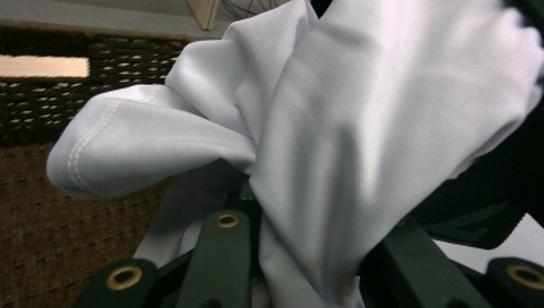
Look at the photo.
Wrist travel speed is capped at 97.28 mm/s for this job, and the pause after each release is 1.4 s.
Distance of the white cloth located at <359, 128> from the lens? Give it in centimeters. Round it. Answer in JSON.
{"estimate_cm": 7}

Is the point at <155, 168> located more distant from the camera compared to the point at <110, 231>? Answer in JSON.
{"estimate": false}

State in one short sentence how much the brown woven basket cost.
I can't tell what the basket cost from a photo.

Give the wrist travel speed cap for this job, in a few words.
97.28 mm/s

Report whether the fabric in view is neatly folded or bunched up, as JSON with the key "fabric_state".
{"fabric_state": "bunched up"}

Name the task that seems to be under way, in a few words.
Handling laundry with a gripper

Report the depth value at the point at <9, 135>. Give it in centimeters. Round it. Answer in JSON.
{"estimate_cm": 27}

